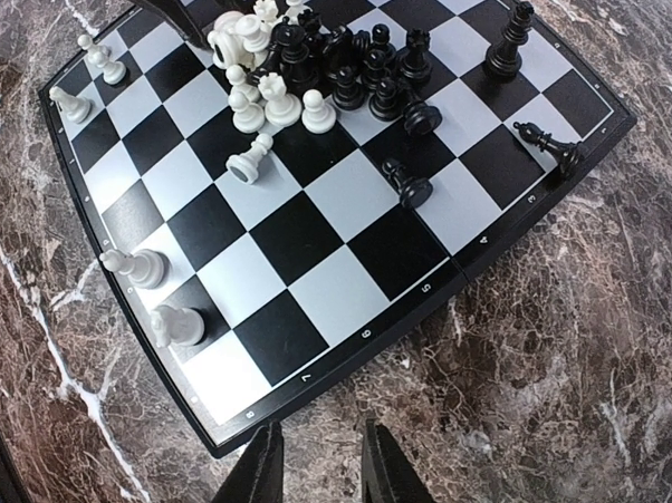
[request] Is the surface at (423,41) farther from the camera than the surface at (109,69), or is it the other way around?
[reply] The surface at (109,69)
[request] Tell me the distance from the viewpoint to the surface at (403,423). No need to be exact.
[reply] Roughly 17 centimetres
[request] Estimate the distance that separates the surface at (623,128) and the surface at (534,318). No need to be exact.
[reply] Roughly 11 centimetres
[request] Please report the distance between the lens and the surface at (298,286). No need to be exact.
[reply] Roughly 16 centimetres
